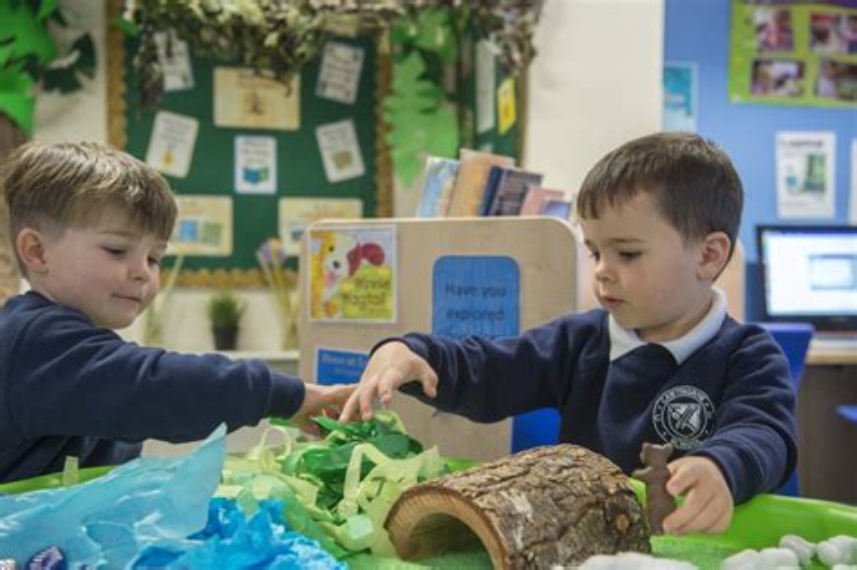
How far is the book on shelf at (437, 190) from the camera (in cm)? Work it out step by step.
Endpoints: (443, 157), (430, 217)
Real span ≈ 12.9 cm
Span in the image = √((443 - 430)² + (217 - 157)²) = 61 px
Focal length ≈ 880 px
Distance from the camera = focal length · real span / span in the image = 880 · 12.9 / 61 = 186.1 cm
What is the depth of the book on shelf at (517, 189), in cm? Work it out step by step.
Endpoints: (485, 214), (541, 175)
Real span ≈ 14.0 cm
Span in the image = √((541 - 485)² + (214 - 175)²) = 68 px
Distance from the camera = focal length · real span / span in the image = 880 · 14.0 / 68 = 181.2 cm
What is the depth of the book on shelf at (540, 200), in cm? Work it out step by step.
Endpoints: (523, 200), (565, 199)
Real span ≈ 8.6 cm
Span in the image = √((565 - 523)² + (200 - 199)²) = 42 px
Distance from the camera = focal length · real span / span in the image = 880 · 8.6 / 42 = 180.2 cm
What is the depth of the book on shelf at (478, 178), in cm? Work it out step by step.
Endpoints: (488, 152), (472, 216)
Real span ≈ 13.6 cm
Span in the image = √((488 - 472)² + (216 - 152)²) = 66 px
Distance from the camera = focal length · real span / span in the image = 880 · 13.6 / 66 = 181.3 cm
